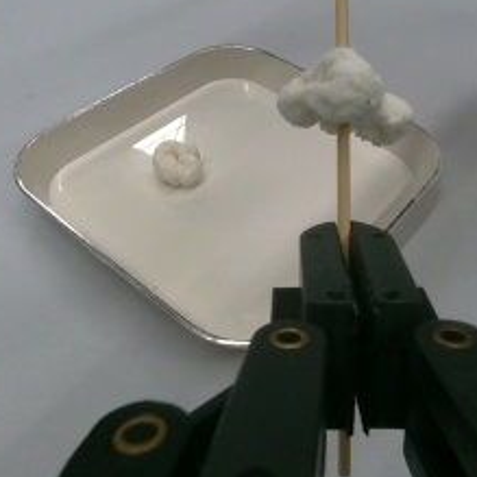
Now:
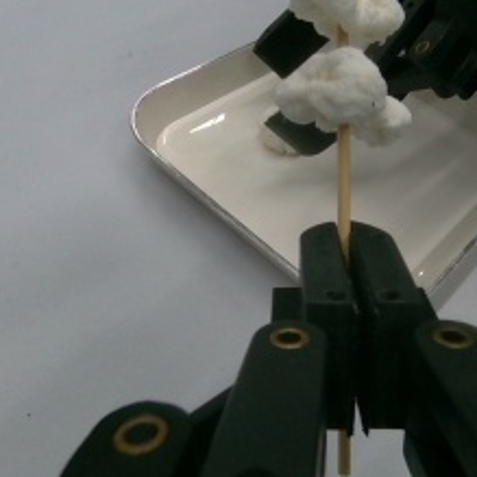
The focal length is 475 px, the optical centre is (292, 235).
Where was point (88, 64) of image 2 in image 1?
out of view
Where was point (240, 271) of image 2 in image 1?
[131, 316]
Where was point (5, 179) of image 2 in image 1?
out of view
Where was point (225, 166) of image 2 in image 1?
[120, 207]
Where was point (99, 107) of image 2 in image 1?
out of view
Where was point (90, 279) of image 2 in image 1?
out of view
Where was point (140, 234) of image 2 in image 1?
[28, 287]
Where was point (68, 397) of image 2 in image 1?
out of view
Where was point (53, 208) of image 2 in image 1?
out of view
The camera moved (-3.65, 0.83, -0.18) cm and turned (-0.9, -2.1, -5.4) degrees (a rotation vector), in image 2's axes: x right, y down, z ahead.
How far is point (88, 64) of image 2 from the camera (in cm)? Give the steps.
In image 1: out of view, so can't triangulate
Estimated depth ≈ 25.3 cm
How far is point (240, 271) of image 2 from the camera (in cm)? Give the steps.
In image 1: (131, 316)
Lens distortion: small
Without the rotation = (131, 316) rotated by (0.9, 2.1, 5.4) degrees = (144, 293)
Disparity in x = 144 - 240 = -96 px
Pixels from centre = 144 - 292 = -148 px
Depth = (focal length * move right - pixels from centre * move ahead) / disparity = (475 * (-3.65) - (-148) * (-0.18)) / (-96) = (-1733.75 - 26.64) / (-96) = -1760.39 / (-96) = 18.3 cm
